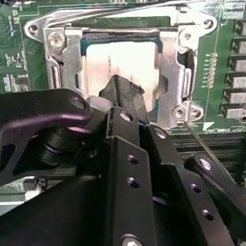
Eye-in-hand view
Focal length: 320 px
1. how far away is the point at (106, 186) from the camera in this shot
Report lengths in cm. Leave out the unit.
8.0
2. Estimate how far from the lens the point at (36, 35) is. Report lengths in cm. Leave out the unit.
16.9
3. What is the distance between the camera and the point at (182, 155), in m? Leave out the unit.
0.220
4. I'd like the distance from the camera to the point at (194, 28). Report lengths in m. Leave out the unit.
0.173
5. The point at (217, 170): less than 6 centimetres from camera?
no
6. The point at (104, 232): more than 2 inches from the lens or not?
yes
